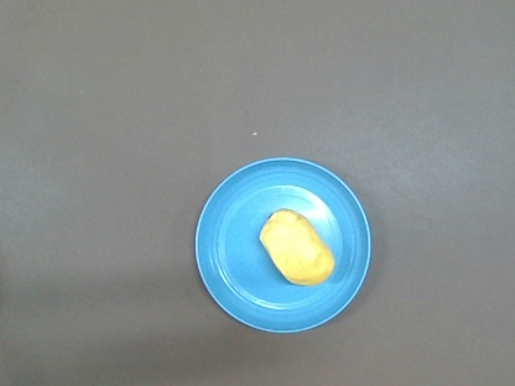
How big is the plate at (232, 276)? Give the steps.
Actual span ≈ 19.8 cm
Opposite edges: (282, 157), (282, 333)
Span in the image = 333 − 157 = 176 px
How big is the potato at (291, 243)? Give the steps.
Actual span ≈ 8.9 cm
Opposite edges: (271, 216), (321, 282)
Span in the image = √((321 − 271)² + (282 − 216)²) = 83 px
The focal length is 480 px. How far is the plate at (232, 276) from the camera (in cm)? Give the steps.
Depth = focal length × actual span / span in the image = 480 × 19.8 / 176 = 54.0 cm
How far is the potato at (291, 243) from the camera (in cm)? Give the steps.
Depth = focal length × actual span / span in the image = 480 × 8.9 / 83 = 51.5 cm
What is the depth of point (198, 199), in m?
0.559
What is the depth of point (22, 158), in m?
0.563
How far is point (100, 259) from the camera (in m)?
0.568
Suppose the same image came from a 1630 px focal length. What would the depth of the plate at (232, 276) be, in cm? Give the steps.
Depth = focal length × actual span / span in the image = 1630 × 19.8 / 176 = 183.4 cm
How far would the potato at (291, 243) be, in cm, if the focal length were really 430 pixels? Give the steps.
Depth = focal length × actual span / span in the image = 430 × 8.9 / 83 = 46.1 cm
